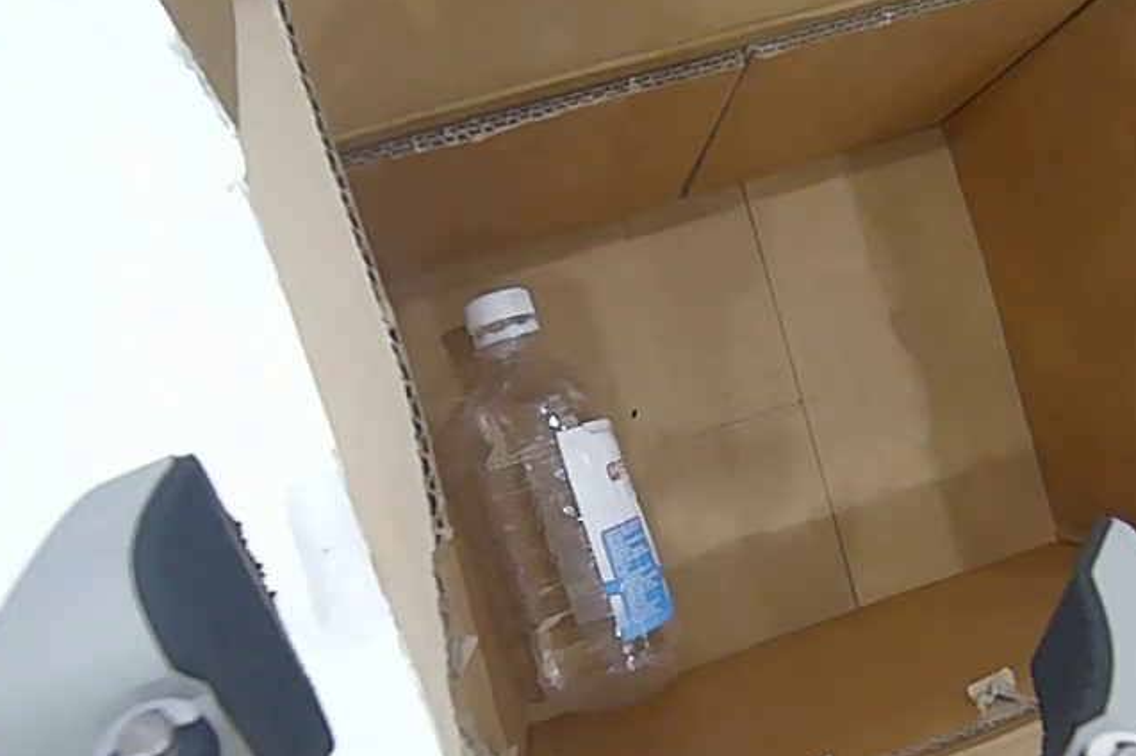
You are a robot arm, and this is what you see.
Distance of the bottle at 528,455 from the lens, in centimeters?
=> approximately 35.2 centimeters
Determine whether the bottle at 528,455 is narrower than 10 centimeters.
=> yep
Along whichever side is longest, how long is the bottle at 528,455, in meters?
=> approximately 0.184 meters
